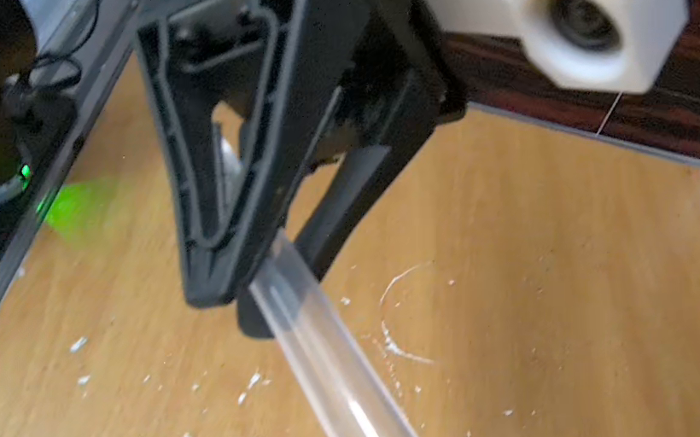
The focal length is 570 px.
From the look of it, pixel 112,199 is 50 centimeters from the camera.
Relative to the camera, pixel 562,228 sits at a depth of 57 centimeters.
The depth at pixel 111,154 is 54 centimeters.
The range from the camera to pixel 559,391 is 43 centimeters.
The distance separating pixel 559,391 and pixel 111,154 is roughly 42 centimeters.
In this image, the depth of pixel 493,429 is roughly 40 centimeters.
